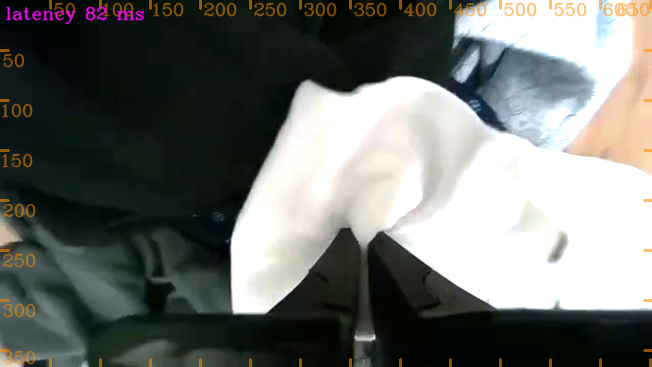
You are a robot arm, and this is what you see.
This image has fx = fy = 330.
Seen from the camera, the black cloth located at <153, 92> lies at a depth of 11.7 cm.
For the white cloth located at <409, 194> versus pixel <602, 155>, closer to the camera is the white cloth located at <409, 194>.
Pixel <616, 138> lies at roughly 15.5 cm from the camera.
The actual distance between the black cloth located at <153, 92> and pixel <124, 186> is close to 3.6 cm.
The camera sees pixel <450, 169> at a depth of 10.9 cm.
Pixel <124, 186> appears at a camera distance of 12.2 cm.
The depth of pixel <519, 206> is 12.4 cm.
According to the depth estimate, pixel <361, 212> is 10.6 cm from the camera.
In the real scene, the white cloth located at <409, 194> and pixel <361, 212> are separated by 1.7 cm, point to point.
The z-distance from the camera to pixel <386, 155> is 11.1 cm.
